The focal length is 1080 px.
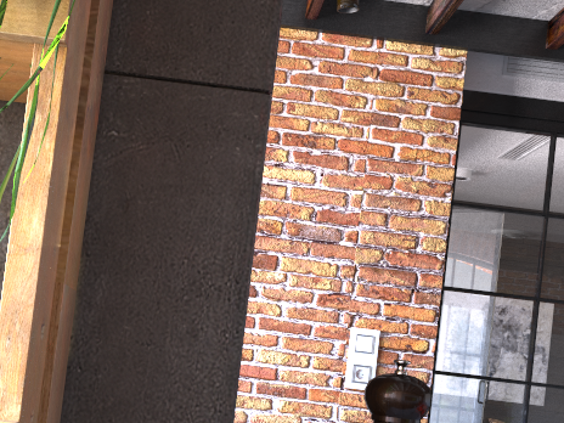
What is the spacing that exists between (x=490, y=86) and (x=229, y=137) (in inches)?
163

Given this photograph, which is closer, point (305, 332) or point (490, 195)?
point (305, 332)

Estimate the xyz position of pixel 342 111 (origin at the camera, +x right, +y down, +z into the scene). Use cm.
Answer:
(25, -42, 469)

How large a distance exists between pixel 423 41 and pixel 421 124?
35 cm

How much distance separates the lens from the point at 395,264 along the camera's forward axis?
4618mm

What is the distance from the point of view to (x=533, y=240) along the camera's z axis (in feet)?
16.1

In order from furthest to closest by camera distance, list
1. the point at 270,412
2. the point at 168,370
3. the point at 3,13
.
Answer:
the point at 270,412 → the point at 168,370 → the point at 3,13

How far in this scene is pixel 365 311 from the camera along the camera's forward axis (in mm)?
4576

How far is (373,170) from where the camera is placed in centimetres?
466

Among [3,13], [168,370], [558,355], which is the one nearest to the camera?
[3,13]

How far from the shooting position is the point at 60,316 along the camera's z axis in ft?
2.67

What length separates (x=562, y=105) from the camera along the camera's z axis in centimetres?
497

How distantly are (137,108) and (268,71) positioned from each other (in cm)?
12

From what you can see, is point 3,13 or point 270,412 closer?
point 3,13

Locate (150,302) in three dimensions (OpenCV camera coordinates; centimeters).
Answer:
(-11, 8, 92)

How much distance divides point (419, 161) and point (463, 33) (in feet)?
1.87

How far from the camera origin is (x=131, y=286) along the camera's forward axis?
3.03 feet

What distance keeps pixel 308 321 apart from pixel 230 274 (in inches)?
144

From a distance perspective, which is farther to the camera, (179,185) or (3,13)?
(179,185)

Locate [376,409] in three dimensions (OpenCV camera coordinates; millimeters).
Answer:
(81, 170, 926)

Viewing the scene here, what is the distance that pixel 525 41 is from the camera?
15.6 feet

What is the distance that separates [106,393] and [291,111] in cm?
381

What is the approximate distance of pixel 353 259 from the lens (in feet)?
15.1
